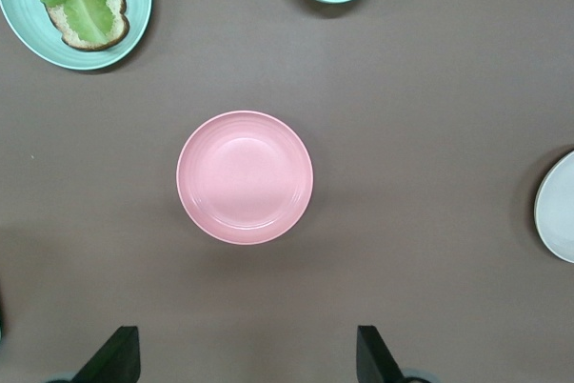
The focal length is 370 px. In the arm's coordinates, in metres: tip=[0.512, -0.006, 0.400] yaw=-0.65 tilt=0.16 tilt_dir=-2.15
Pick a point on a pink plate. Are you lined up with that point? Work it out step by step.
Pink plate: at (245, 175)
Where the gripper would land: (262, 171)
Error right in the image ≈ -0.026 m
Error up in the image ≈ -0.006 m
Image right, in the arm's axes = (cos(yaw), sin(yaw)) = (cos(-0.65), sin(-0.65)) = (0.796, -0.605)
Image up, in the arm's axes = (-sin(yaw), cos(yaw)) = (0.605, 0.796)
Move = error right * image right + error up * image up = -0.026 * (0.796, -0.605) + (-0.006) * (0.605, 0.796) = (-0.024, 0.011) m
New position = tip + move = (0.512, -0.006) + (-0.024, 0.011) = (0.488, 0.005) m
Distance to move = sqrt((-0.024)^2 + 0.011^2) = 0.026 m
Lined up (within 0.02 m)? 0.026 >= 0.02, so no
